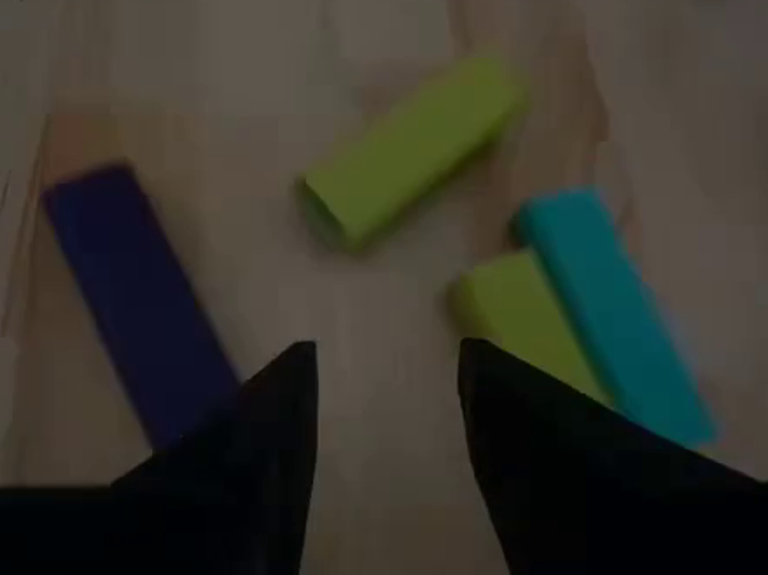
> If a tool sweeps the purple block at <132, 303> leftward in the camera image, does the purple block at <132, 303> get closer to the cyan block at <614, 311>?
no
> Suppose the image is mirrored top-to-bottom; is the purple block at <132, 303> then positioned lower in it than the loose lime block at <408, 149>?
no
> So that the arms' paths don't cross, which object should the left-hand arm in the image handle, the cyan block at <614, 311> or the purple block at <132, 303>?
the purple block
